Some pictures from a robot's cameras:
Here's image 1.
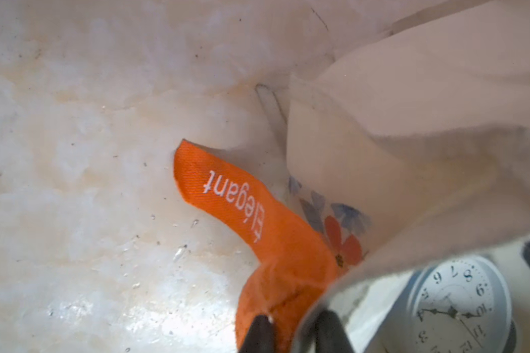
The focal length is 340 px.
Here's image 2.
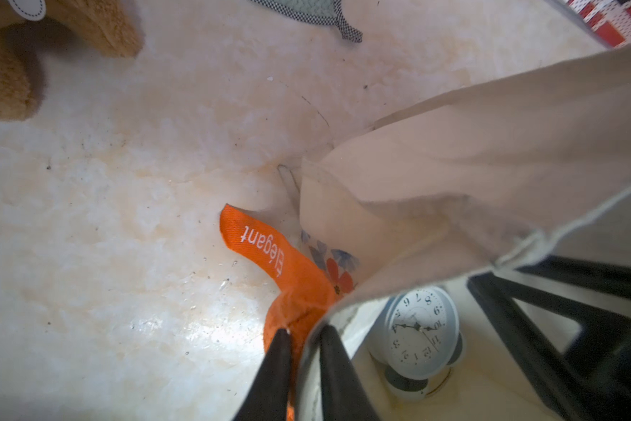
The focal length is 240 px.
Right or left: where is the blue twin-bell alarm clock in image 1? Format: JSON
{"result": "right"}
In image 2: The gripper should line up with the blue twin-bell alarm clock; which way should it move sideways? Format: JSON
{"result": "right"}
